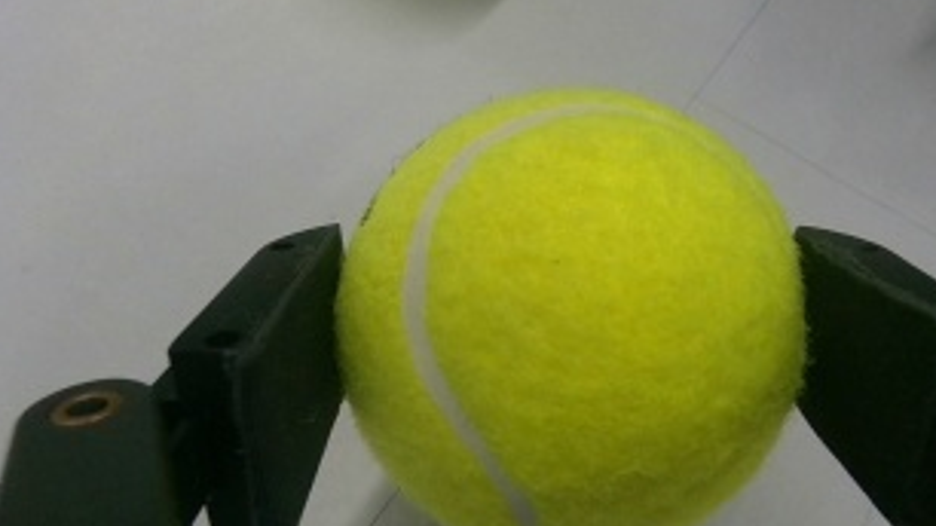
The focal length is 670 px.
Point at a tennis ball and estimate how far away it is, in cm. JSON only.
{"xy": [573, 334], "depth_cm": 8.0}
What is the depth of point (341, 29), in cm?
20.1
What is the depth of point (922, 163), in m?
0.21
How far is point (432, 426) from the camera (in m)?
0.09
